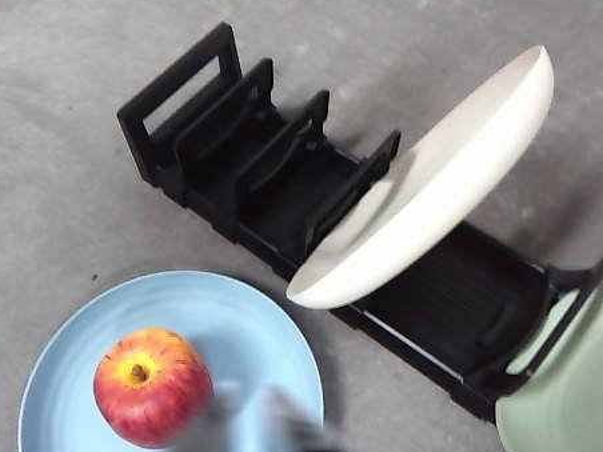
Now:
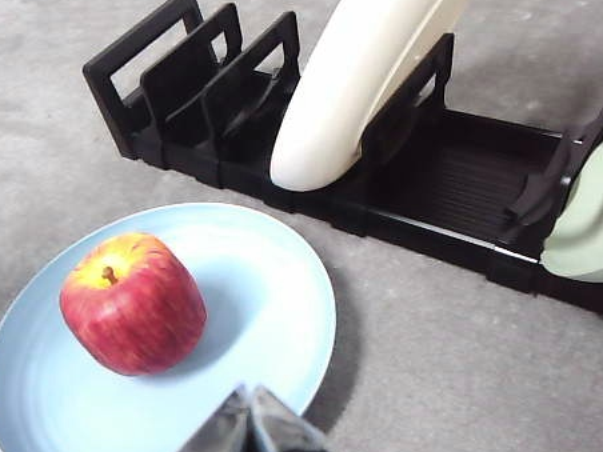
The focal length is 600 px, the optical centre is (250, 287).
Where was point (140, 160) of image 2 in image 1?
[160, 189]
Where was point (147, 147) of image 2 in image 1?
[168, 182]
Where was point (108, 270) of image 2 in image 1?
[138, 367]
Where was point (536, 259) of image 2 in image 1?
[492, 403]
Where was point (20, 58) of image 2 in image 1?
[39, 15]
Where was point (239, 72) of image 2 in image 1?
[270, 152]
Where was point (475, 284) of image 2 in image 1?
[440, 399]
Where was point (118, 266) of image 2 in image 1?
[146, 365]
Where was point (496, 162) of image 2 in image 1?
[483, 274]
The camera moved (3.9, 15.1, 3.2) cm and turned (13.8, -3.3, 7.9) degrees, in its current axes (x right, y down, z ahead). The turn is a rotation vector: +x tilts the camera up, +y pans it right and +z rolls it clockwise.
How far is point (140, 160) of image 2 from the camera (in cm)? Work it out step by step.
Match in image 1: (160, 189)
Lens distortion: small
With the camera's turn undone = (160, 189) rotated by (-13.8, 3.3, -7.9) degrees = (193, 345)
Shift in y = 345 - 160 = 185 px
Pixels from centre = 345 - 287 = 58 px
Depth = (focal length × move down - pixels from centre × move ahead) / shift = (600 × 15.1 - 58 × 3.2) / 185 = (9060 - 185.6) / 185 = 8874.4 / 185 = 48.0 cm
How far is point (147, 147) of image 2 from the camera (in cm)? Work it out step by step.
Match in image 1: (168, 182)
Lens distortion: small
With the camera's turn undone = (168, 182) rotated by (-13.8, 3.3, -7.9) degrees = (200, 337)
Shift in y = 337 - 147 = 190 px
Pixels from centre = 337 - 287 = 50 px
Depth = (focal length × move down - pixels from centre × move ahead) / shift = (600 × 15.1 - 50 × 3.2) / 190 = (9060 - 160) / 190 = 8900 / 190 = 46.8 cm
